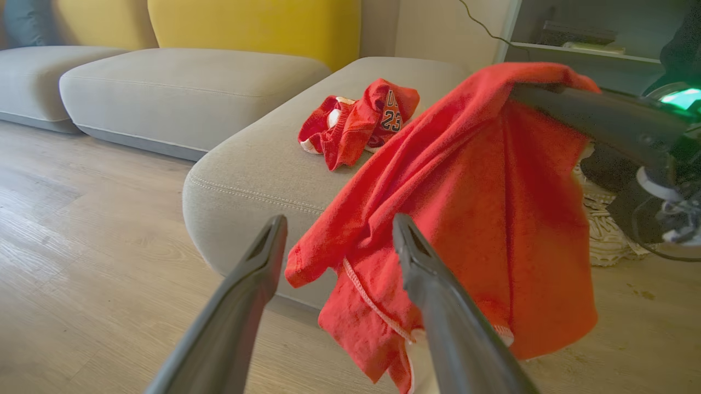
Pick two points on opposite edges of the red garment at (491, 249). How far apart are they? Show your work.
Actual size ≈ 17.1 cm
Endpoints: (400, 132), (566, 345)
Size in pixels = sqrt((566 - 400)^2 + (345 - 132)^2) = 270 px
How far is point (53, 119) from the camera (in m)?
1.197
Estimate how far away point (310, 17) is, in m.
1.107
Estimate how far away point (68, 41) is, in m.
1.588
